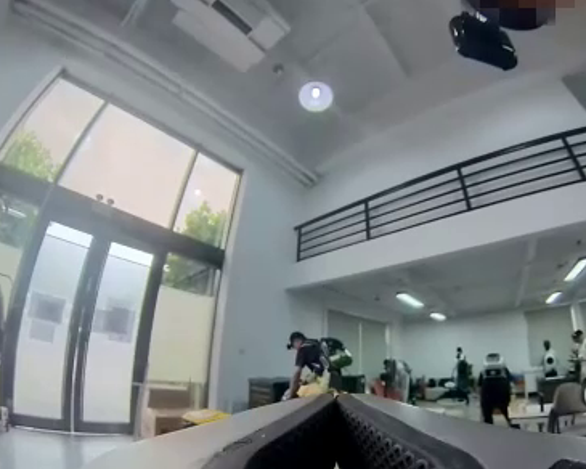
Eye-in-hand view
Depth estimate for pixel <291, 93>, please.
4.377 meters.

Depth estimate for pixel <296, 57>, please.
3.868 meters.

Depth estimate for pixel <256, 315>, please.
3.602 meters.

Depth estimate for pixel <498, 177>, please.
2.440 meters.

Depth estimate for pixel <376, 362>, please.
5.563 meters.

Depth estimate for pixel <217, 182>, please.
4.266 meters.

